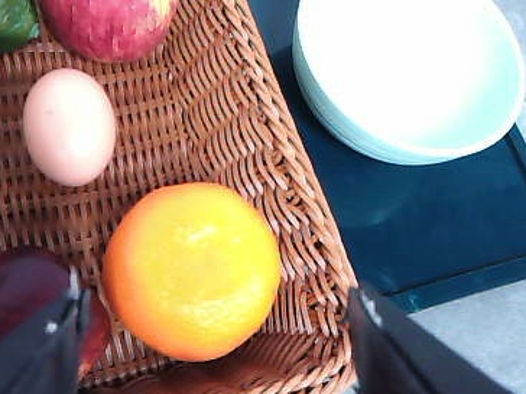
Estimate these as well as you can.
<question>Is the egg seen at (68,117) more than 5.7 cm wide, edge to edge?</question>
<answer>No.</answer>
